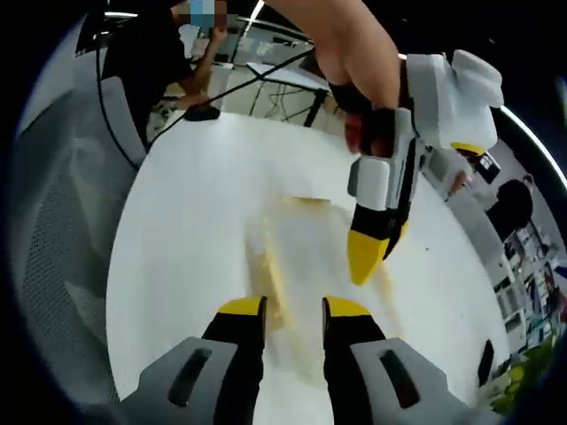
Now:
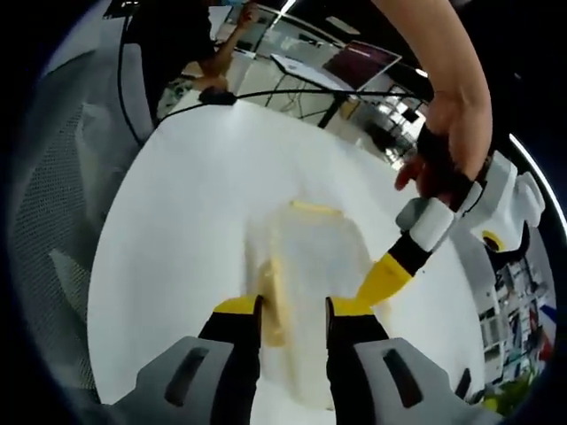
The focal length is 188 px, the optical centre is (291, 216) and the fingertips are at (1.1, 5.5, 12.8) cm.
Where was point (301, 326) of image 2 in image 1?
[303, 311]
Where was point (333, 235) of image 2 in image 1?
[322, 223]
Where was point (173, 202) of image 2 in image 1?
[172, 216]
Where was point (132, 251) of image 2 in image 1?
[140, 266]
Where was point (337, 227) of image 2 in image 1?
[325, 216]
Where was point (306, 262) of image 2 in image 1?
[300, 252]
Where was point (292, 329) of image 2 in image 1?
[292, 312]
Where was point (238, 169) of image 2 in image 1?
[229, 177]
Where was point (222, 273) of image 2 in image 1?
[225, 273]
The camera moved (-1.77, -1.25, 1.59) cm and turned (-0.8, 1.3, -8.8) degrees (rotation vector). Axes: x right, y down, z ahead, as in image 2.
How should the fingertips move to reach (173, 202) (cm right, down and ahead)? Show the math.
Same point in image 1: (172, 216)
Lens distortion: too large to triangulate
Depth ≈ 19.1 cm
Right of the camera ≈ -14.1 cm
Down from the camera ≈ -1.6 cm
Offset = (right, down, depth) - fingertips = (-14.1, -1.6, 19.1) - (1.1, 5.5, 12.8) = (-15.2, -7.1, 6.3) cm
Would the fingertips close on that exact spot? no
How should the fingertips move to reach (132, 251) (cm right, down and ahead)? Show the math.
Same point in image 1: (140, 266)
Lens distortion: too large to triangulate
Depth ≈ 13.5 cm
Right of the camera ≈ -15.9 cm
Down from the camera ≈ 3.5 cm
Offset = (right, down, depth) - fingertips = (-15.9, 3.5, 13.5) - (1.1, 5.5, 12.8) = (-17.0, -2.0, 0.7) cm
Would the fingertips close on that exact spot? no
